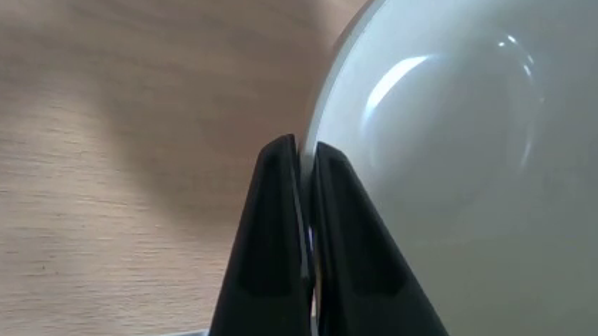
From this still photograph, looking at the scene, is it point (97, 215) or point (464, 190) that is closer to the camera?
point (97, 215)

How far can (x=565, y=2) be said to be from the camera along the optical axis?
0.143 meters

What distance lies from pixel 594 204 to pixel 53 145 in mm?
174

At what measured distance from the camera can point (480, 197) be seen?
17.1cm

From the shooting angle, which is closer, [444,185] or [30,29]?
[30,29]

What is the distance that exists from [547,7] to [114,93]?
0.131 meters

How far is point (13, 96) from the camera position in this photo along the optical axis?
110 mm

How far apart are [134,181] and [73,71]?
0.034 metres

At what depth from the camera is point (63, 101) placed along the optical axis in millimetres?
118

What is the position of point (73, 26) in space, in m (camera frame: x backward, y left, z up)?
(-0.123, 0.062, 0.039)

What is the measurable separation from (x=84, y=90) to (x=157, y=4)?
38 millimetres

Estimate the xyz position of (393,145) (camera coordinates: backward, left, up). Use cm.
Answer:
(-16.0, -3.2, 0.7)

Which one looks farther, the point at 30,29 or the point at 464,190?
the point at 464,190

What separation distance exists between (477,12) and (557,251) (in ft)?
0.289

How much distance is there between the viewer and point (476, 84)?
0.159m

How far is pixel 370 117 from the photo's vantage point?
6.06 inches

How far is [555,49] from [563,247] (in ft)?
0.224

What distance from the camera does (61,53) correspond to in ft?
0.393

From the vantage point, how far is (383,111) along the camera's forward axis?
15.5 cm

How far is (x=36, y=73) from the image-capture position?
0.114 metres

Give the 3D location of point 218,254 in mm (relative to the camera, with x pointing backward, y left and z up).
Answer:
(-155, 27, -29)
